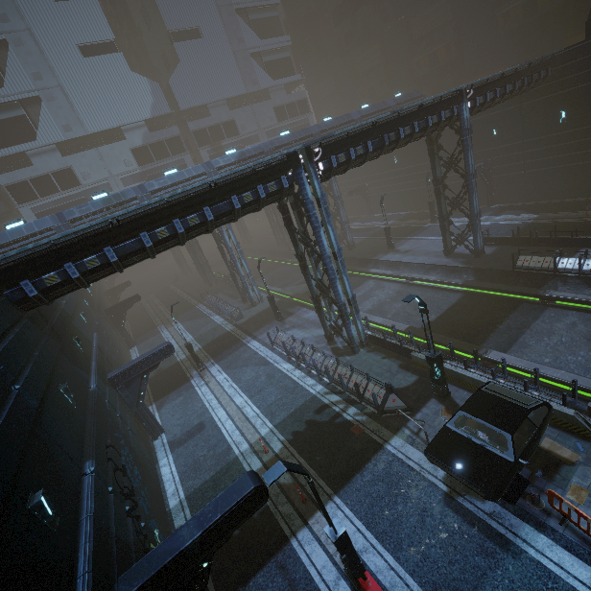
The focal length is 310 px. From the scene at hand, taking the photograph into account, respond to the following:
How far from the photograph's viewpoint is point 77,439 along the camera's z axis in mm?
9430

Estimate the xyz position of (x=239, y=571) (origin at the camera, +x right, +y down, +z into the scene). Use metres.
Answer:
(-1.95, 9.59, 10.52)

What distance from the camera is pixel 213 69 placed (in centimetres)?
4896

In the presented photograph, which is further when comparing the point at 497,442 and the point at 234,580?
the point at 234,580

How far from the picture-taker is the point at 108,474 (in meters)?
9.72

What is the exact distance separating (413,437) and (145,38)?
70.2m

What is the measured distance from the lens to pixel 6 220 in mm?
50439

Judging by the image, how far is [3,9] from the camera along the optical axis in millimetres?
36083

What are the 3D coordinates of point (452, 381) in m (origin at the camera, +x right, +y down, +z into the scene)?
(7.42, 4.07, 14.52)

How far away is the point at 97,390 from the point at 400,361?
15.1m

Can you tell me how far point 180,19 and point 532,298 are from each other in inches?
2280

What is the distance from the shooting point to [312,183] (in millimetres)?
15543

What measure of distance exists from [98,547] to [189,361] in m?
19.7

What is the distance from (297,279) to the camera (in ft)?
124

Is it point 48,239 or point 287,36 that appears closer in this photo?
point 48,239

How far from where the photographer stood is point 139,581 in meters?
6.49

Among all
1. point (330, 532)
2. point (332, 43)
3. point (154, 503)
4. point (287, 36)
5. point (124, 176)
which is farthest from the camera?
point (332, 43)

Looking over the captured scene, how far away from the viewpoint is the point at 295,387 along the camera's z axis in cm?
1823

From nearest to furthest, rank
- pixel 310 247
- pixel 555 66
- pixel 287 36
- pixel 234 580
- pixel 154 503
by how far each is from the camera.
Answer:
pixel 234 580
pixel 154 503
pixel 310 247
pixel 555 66
pixel 287 36

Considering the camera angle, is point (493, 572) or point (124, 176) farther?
point (124, 176)

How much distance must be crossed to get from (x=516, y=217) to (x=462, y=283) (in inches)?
494

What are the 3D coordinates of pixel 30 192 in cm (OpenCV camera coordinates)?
(-3448, -1337, 3988)

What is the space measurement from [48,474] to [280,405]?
1152cm
